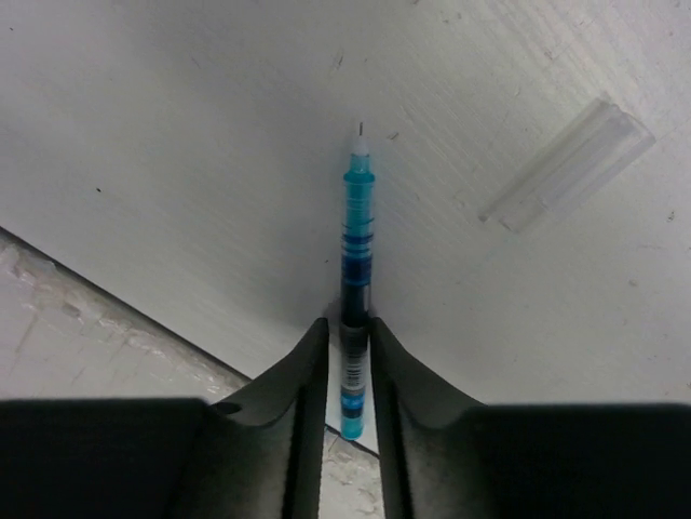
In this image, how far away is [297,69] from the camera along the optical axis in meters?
0.107

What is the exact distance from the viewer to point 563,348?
0.150 m

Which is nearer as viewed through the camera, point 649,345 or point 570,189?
point 570,189

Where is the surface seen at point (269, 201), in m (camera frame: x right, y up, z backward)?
(-0.025, 0.019, -0.126)

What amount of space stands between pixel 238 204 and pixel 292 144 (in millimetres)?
26

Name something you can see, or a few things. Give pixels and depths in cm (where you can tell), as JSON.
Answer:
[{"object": "clear cap", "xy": [567, 165]}, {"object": "blue pen", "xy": [357, 227], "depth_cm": 12.5}]

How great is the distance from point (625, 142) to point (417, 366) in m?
0.082

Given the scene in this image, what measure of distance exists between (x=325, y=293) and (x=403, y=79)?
0.070m

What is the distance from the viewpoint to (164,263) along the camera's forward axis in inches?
5.52

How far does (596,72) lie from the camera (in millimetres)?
103

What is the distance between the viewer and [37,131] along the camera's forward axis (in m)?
0.119

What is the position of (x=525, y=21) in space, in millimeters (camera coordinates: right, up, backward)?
(40, 57, -98)

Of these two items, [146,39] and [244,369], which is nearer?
[146,39]

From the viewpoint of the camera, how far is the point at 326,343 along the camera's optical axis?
12.1 centimetres

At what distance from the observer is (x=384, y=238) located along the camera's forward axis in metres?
0.131

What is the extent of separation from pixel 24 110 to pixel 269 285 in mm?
84

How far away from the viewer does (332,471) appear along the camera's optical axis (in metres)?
0.187

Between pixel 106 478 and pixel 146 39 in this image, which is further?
pixel 146 39
